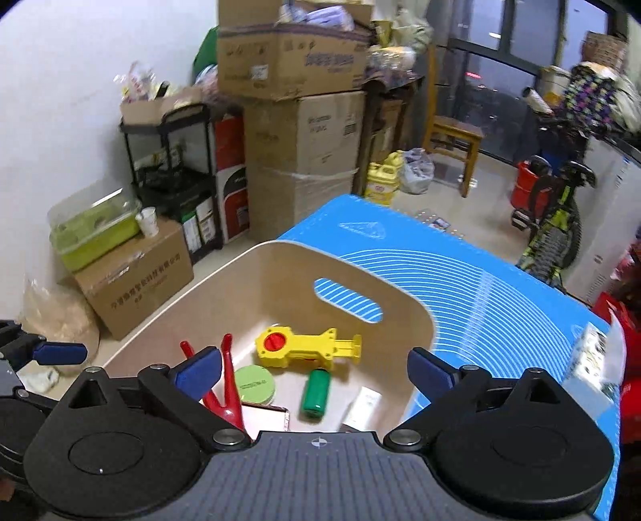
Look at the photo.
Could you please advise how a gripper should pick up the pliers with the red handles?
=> Grasp both handles together, gently.
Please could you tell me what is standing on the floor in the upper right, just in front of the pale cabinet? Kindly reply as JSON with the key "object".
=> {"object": "bicycle"}
At what distance from the camera does the yellow toy seen at 305,348 appear? Round it.
=> ~0.31 metres
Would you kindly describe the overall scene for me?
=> A beige bin holding a few small items sits on a blue surface with white printed lines, with black gripper parts in the foreground. Behind it is a cluttered room with stacked cardboard boxes and a black shelf on the left. A wooden chair and a bicycle stand towards the back on the right.
